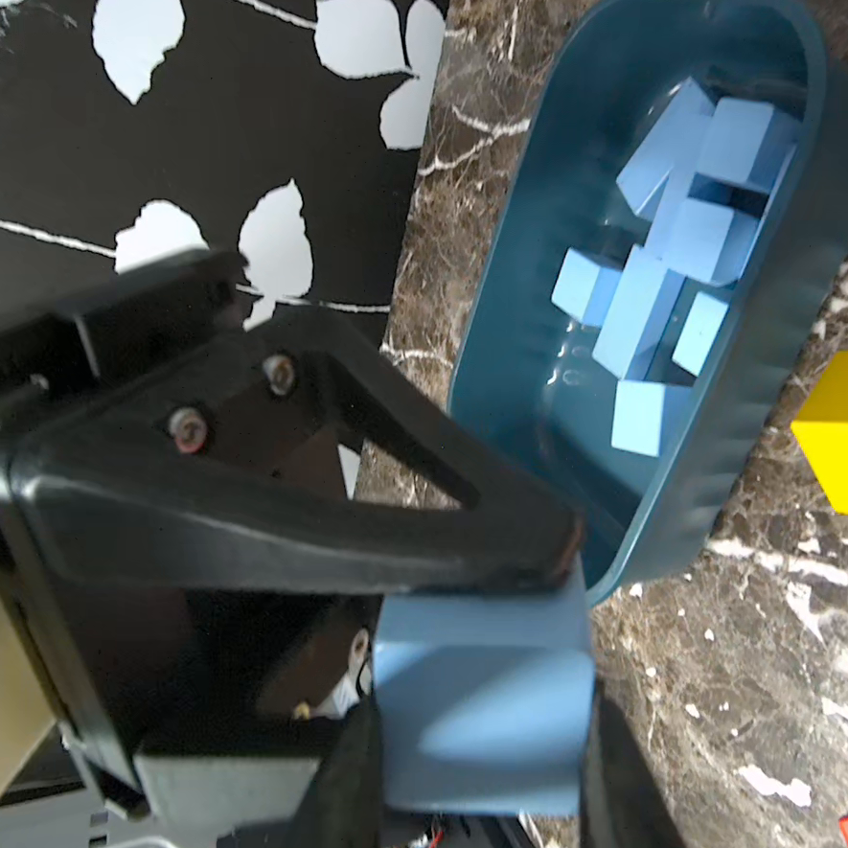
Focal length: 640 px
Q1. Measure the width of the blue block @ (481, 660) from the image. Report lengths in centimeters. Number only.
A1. 3.0

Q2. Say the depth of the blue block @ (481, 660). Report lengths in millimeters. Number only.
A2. 87

